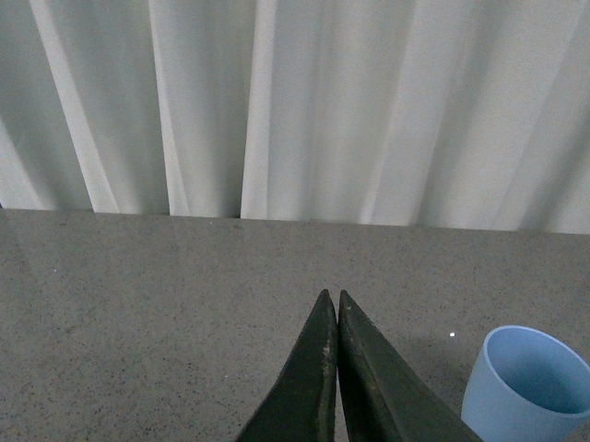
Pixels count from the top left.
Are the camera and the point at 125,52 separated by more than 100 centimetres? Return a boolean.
False

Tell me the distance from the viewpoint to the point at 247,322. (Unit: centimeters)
43.4 centimetres.

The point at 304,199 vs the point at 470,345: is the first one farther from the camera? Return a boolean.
True

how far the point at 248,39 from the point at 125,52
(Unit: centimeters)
17.0 centimetres.

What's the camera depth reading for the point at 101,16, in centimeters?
46.5 centimetres.

